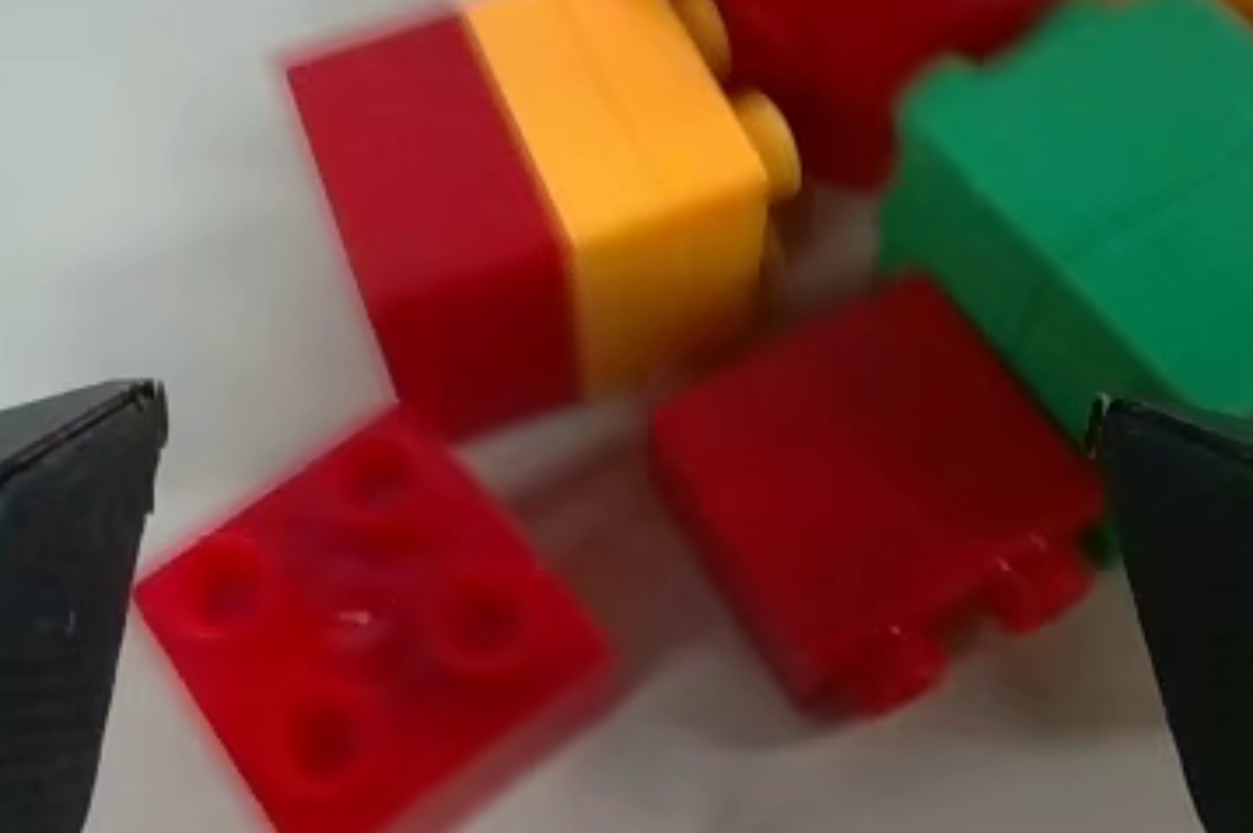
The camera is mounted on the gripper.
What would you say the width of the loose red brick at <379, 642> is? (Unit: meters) I'd estimate 0.032 m.
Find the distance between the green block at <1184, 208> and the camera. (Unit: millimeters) It's about 119 mm away.
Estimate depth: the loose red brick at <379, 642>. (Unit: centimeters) 12.1 cm, roughly.
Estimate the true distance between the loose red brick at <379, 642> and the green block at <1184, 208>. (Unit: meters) It's about 0.079 m.
